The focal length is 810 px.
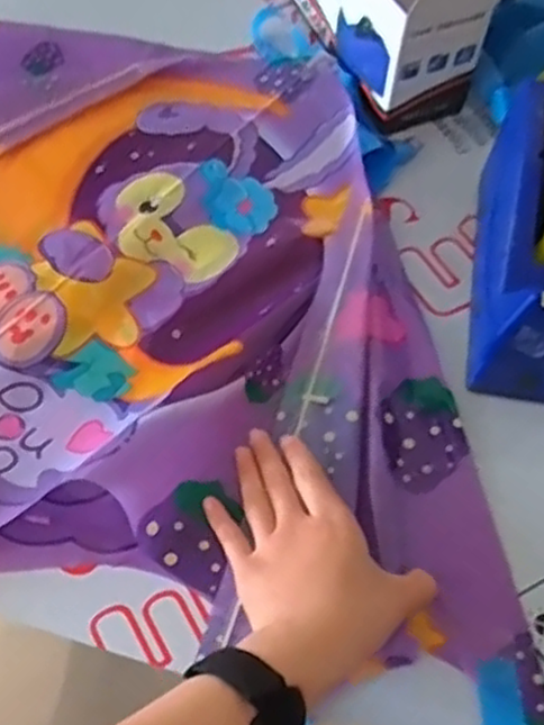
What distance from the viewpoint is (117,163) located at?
0.657m

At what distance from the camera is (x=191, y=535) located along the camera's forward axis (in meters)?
0.496

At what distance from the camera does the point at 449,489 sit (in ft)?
1.715

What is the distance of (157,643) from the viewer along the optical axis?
460 mm

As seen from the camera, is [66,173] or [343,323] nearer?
[343,323]

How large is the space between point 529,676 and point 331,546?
14.3cm

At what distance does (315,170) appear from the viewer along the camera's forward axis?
2.166 feet

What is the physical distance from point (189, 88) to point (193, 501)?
36.4 centimetres

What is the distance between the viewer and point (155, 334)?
22.73 inches

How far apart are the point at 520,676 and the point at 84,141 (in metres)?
0.505

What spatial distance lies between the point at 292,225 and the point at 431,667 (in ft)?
1.097

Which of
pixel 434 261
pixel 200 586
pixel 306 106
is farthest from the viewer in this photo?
pixel 306 106

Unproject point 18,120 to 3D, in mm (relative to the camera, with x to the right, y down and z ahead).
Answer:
(-205, -192, 672)

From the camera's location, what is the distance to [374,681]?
1.504ft

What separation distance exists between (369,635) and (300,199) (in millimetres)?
357

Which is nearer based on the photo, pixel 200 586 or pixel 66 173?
pixel 200 586

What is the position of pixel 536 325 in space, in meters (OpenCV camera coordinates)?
(0.158, -0.020, 0.510)

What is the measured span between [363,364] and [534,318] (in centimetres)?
11.1

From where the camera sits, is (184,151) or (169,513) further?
(184,151)

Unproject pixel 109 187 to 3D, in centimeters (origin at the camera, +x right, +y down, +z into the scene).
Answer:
(-12.7, -13.3, 64.5)

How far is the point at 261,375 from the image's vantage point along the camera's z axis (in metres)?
0.555

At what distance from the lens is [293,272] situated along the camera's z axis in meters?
0.603

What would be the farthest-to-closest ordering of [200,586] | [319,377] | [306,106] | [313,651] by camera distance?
[306,106]
[319,377]
[200,586]
[313,651]
